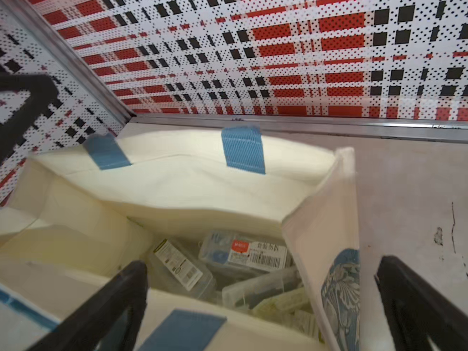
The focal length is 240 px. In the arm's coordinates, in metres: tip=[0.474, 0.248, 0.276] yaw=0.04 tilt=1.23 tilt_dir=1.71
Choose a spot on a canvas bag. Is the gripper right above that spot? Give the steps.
Canvas bag: pixel (176, 185)
Going straight down, the gripper lands at: (324, 350)
Error right in the image ≈ -0.120 m
Error up in the image ≈ 0.119 m
Image right, in the arm's axes = (cos(yaw), sin(yaw)) = (cos(0.04), sin(0.04)) = (0.999, 0.040)
Image up, in the arm's axes = (-sin(yaw), cos(yaw)) = (-0.040, 0.999)
Move = error right × image right + error up × image up = -0.120 × (0.999, 0.040) + 0.119 × (-0.040, 0.999) = (-0.125, 0.114) m
New position = tip + move = (0.474, 0.248) + (-0.125, 0.114) = (0.349, 0.362) m
Distance to move = √((-0.125)² + 0.114²) = 0.169 m
Lined up (within 0.02 m)? 0.169 ≥ 0.02, so no
